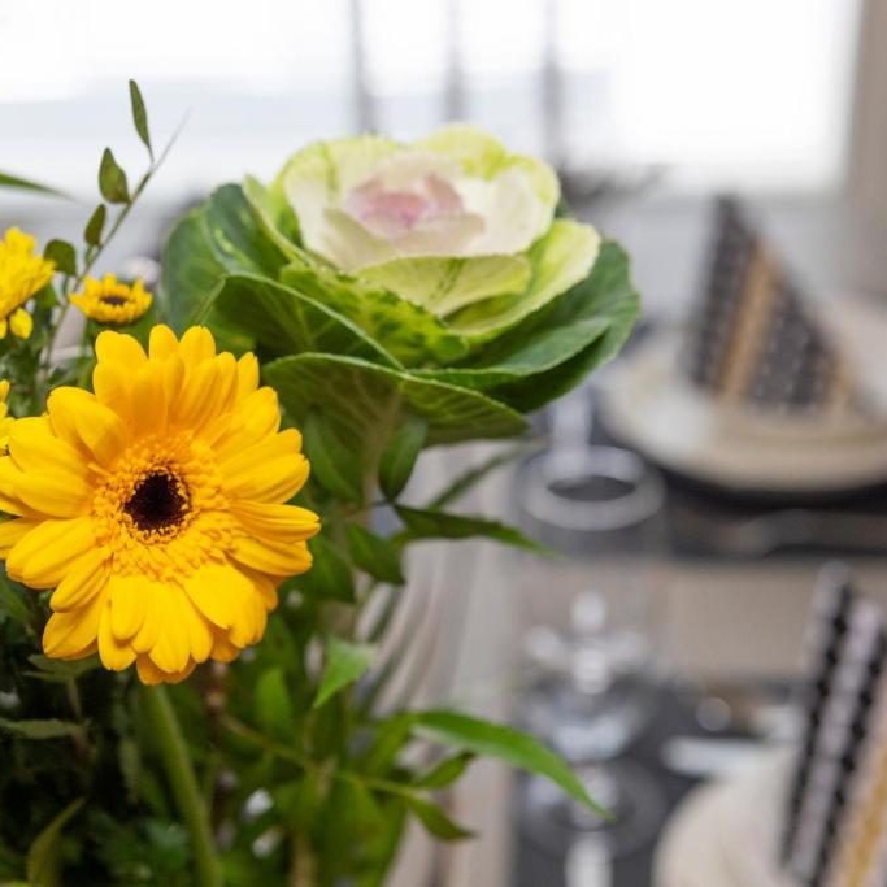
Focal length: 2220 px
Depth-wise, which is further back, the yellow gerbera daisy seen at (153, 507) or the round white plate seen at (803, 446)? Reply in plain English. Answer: the round white plate
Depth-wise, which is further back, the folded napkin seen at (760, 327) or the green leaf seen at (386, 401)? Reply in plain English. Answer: the folded napkin
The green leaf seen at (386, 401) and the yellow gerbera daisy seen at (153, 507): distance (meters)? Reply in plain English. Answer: Looks like 0.10 metres.
